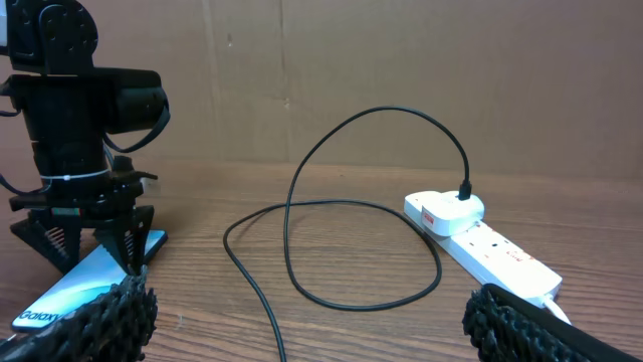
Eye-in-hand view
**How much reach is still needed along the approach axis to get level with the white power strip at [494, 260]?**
19.7 cm from the fingertips.

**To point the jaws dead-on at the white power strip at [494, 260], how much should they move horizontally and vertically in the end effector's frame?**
Go 17.9 cm right and 14.3 cm down.

